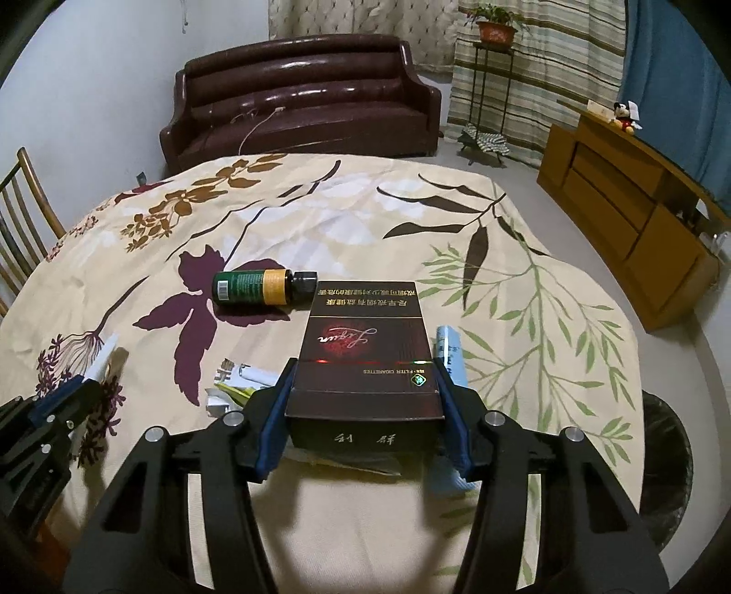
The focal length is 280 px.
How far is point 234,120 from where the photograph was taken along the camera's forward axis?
1.580 metres

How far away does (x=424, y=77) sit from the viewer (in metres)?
1.869

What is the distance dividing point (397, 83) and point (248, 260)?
2313mm

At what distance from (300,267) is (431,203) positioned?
167 millimetres

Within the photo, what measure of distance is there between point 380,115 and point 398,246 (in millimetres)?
1759

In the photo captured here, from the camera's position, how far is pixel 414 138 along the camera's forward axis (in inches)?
67.33

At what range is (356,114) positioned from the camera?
1.572 m

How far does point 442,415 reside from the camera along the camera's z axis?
85mm

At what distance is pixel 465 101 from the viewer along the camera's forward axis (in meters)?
1.809

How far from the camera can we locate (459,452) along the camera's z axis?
0.219 feet

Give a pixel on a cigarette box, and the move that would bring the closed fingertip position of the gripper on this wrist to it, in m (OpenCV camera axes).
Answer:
(363, 366), offset (-0.002, -0.010, -0.025)

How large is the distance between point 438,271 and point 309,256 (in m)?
0.096

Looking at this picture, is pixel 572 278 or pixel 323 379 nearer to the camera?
pixel 323 379

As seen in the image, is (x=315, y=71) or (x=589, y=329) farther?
(x=315, y=71)

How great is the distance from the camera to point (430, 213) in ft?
0.897

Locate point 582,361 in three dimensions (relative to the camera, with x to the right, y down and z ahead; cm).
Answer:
(14.2, 4.4, 14.2)

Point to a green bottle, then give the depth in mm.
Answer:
[261,287], 165 mm

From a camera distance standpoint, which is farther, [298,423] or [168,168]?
[168,168]

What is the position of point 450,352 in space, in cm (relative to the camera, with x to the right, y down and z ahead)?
(4.3, 2.9, 13.8)
